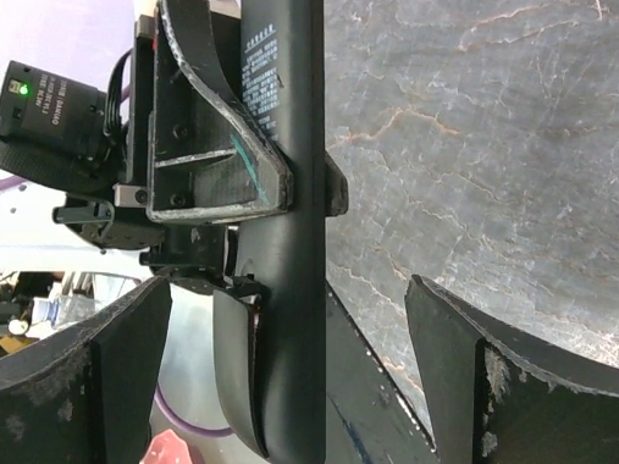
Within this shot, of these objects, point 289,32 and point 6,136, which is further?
point 6,136

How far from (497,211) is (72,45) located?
557mm

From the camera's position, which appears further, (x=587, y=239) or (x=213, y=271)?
(x=213, y=271)

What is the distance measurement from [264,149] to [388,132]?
31.0 cm

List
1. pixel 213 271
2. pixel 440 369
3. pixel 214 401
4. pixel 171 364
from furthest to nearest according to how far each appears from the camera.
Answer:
pixel 171 364 > pixel 214 401 > pixel 213 271 > pixel 440 369

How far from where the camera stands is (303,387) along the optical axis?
0.517 feet

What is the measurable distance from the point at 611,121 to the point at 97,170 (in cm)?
30.9

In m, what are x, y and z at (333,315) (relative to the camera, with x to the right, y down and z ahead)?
(0.023, 0.079, 0.452)

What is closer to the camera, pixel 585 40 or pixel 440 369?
pixel 440 369

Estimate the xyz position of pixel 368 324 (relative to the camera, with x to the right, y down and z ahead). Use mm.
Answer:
(51, 80, 418)

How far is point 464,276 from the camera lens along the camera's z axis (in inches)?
13.80

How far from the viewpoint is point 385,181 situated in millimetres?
438

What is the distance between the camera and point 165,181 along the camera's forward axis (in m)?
0.20

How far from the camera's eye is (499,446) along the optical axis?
0.280 ft

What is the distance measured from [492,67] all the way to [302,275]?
0.29 m

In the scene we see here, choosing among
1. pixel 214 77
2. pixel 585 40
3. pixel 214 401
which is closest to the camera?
pixel 214 77

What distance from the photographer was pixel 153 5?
22.0cm

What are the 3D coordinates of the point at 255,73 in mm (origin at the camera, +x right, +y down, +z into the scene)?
(-20, -59, 176)

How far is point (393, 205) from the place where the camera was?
423mm

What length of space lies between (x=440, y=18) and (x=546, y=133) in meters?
0.16

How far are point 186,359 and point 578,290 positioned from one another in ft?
1.77

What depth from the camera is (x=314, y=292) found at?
15.8 cm

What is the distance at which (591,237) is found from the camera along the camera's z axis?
0.29 m
